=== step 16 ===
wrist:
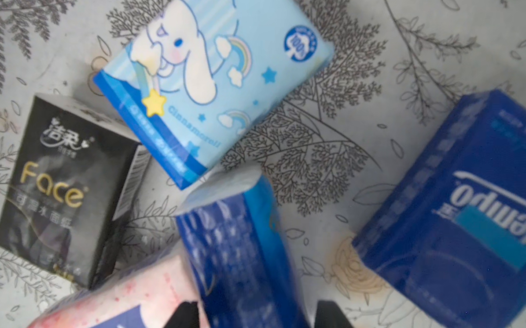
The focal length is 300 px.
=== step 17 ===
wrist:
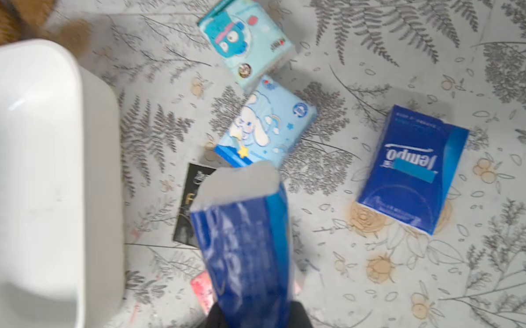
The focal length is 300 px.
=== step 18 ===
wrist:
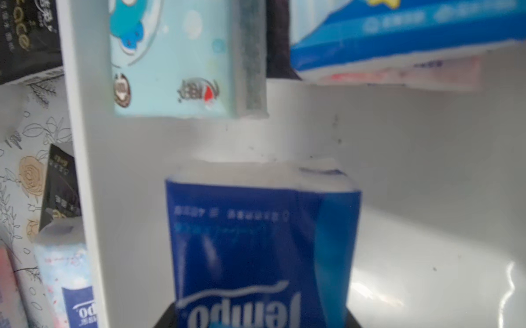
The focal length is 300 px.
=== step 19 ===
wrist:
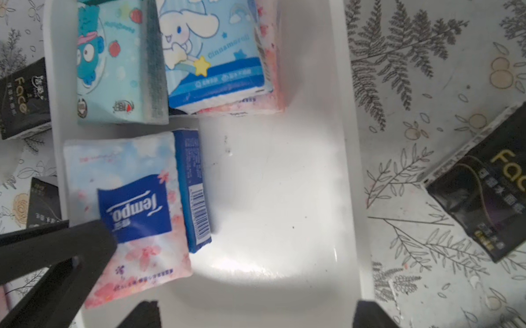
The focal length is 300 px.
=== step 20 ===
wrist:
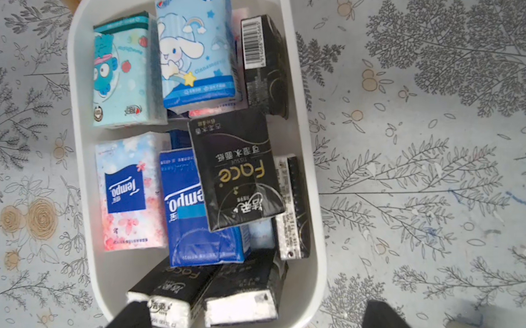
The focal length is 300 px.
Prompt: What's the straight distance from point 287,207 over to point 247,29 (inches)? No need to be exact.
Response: About 4 in

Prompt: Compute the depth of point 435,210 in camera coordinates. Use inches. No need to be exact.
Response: About 9 in

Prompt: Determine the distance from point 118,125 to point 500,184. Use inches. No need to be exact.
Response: About 11 in

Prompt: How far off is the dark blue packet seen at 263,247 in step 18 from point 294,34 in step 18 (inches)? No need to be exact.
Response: About 2 in

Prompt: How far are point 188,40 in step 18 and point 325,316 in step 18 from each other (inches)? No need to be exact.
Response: About 3 in

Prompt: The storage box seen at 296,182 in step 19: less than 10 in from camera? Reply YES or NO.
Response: YES

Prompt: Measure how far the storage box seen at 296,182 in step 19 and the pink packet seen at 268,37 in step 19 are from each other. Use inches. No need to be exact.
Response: About 3 in

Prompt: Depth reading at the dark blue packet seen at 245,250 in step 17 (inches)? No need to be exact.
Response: About 3 in

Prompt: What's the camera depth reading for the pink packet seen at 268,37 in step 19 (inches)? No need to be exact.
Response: About 6 in

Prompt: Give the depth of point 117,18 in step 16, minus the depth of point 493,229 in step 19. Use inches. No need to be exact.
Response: -1 in

